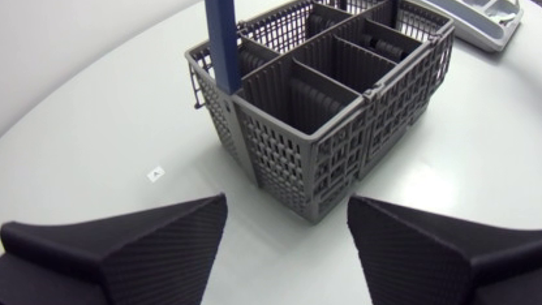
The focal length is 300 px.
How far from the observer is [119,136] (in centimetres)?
35.7

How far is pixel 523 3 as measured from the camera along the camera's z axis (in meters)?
0.520

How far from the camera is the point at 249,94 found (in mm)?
214

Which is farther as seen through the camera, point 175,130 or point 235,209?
point 175,130

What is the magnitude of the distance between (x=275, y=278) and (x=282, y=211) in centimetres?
6.2

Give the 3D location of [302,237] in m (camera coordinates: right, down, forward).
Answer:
(0.027, 0.074, 0.246)

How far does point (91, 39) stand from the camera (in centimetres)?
49.8

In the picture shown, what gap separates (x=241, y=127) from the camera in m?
0.212

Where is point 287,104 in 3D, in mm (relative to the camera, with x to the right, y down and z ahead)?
(13, -39, 243)

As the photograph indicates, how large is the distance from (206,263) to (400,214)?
6.5cm

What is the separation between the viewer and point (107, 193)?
29.9cm

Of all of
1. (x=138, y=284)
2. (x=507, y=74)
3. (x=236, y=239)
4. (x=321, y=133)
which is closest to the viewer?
(x=138, y=284)

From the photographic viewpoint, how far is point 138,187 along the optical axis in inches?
11.83

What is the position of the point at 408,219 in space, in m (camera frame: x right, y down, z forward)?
(0.035, 0.018, 0.070)

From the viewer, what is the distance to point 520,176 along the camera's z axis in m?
0.238

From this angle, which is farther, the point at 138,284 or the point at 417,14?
the point at 417,14

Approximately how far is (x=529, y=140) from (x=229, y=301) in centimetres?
37.9

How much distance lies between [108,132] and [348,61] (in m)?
0.322

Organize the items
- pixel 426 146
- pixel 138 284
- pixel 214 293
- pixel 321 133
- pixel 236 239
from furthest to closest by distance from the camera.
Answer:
pixel 426 146 → pixel 236 239 → pixel 214 293 → pixel 321 133 → pixel 138 284

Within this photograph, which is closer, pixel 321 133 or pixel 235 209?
pixel 321 133

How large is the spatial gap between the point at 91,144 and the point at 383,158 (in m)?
0.368

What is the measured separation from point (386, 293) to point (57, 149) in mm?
454

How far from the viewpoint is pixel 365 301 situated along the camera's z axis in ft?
0.662
